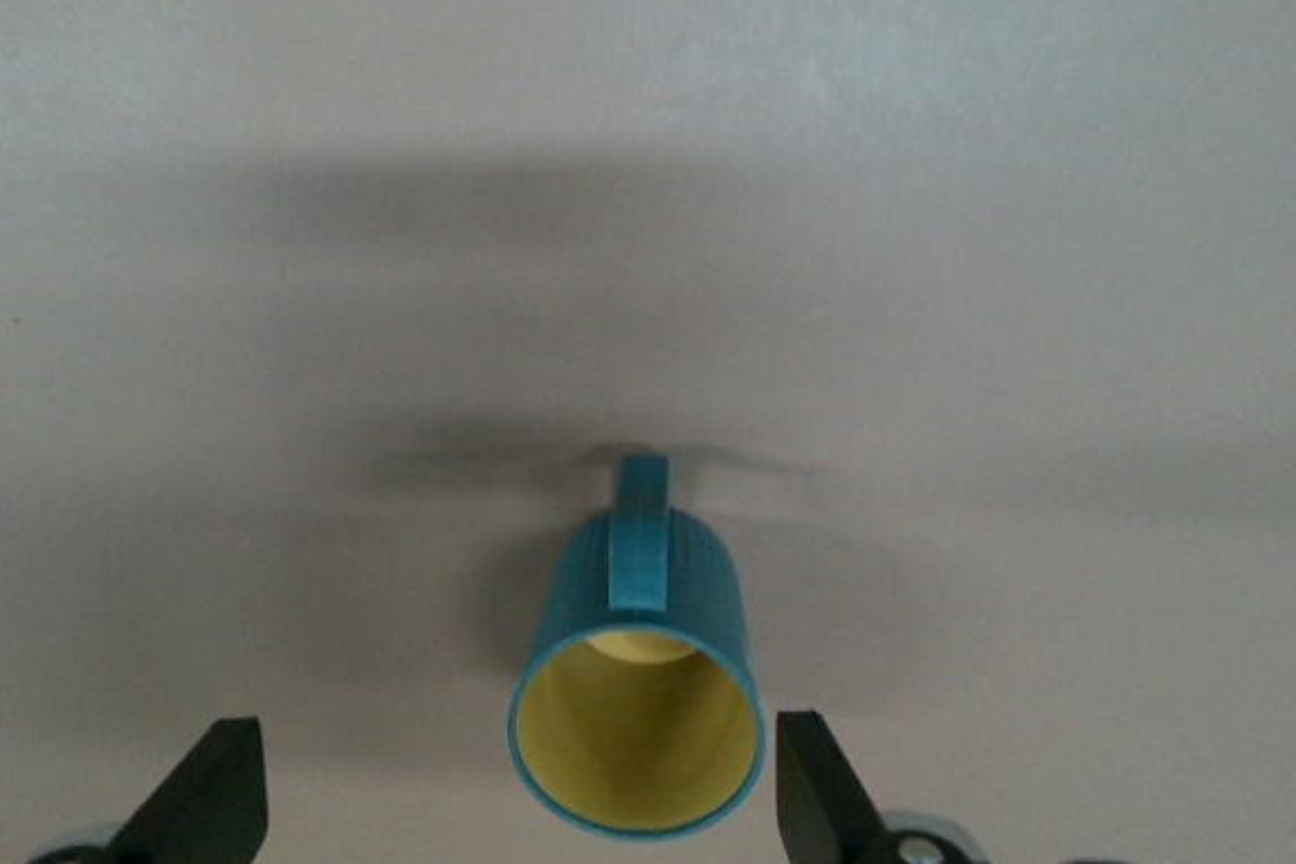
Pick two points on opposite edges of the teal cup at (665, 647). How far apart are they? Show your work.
Actual span ≈ 11.8 cm
Edges: (602, 833), (707, 525)
Span in pixels = sqrt((707 - 602)^2 + (833 - 525)^2) = 325 px
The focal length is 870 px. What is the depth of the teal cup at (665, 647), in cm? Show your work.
Depth = focal length * actual span / span in pixels = 870 * 11.8 / 325 = 31.6 cm
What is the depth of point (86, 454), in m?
0.374
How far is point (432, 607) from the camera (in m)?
0.379
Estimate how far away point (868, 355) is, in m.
0.324
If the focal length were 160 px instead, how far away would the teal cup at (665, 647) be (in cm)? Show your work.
Depth = focal length * actual span / span in pixels = 160 * 11.8 / 325 = 5.8 cm
